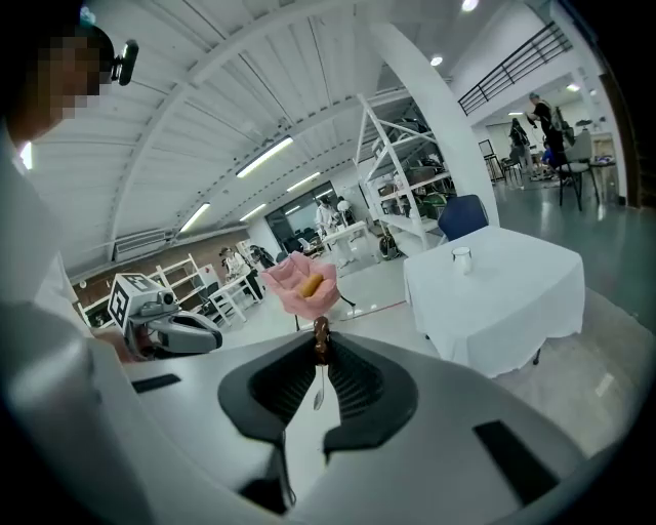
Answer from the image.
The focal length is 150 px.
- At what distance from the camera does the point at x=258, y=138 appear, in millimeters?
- About 2282 millimeters from the camera.
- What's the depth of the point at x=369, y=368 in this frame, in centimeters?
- It's roughly 6.5 centimeters from the lens.
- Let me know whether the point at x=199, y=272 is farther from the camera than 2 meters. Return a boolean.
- true
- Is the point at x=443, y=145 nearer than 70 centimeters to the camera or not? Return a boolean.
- false
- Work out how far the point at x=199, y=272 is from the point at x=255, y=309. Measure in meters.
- Straight line: 2.256 meters.
